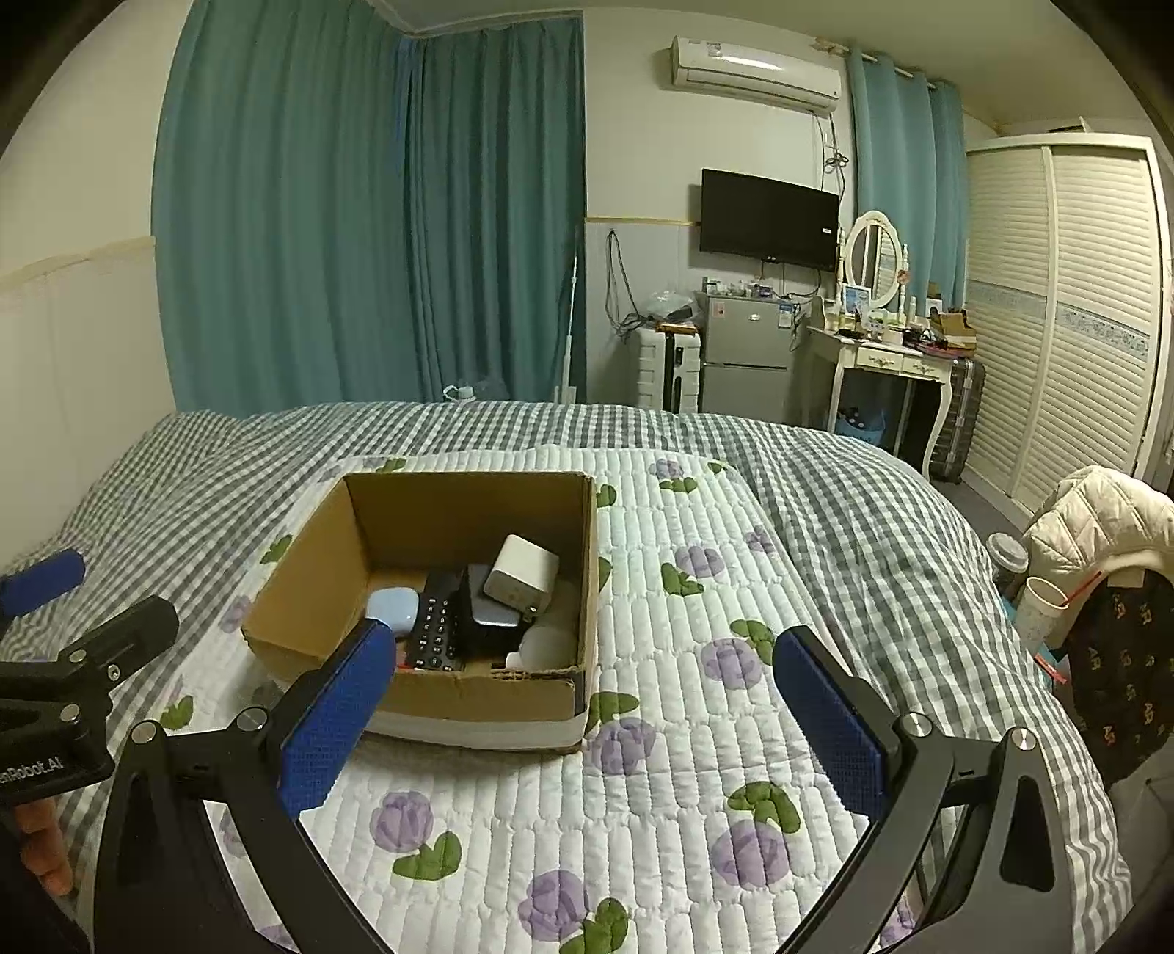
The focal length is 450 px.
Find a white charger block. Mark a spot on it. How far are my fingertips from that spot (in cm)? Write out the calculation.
Where the fingertips would meet: pixel (590, 617), depth: about 12.9 cm
White charger block: pixel (523, 571), depth: about 33.3 cm
Ahead = object depth - fingertip depth = 33.3 - 12.9 = 20.4 cm
Right of the fingertips: about -4.8 cm
Down from the fingertips: about 2.2 cm
Distance = sqrt(ahead^2 + right^2 + down^2) = sqrt(20.4^2 + (-4.8)^2 + 2.2^2) = 21.1 cm
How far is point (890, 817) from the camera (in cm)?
4.1
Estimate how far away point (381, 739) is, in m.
0.27
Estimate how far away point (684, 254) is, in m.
1.98
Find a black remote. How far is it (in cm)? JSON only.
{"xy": [437, 624], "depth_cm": 34.2}
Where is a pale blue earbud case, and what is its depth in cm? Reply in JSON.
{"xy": [393, 607], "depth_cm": 35.0}
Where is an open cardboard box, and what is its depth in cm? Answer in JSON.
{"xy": [309, 580], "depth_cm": 29.8}
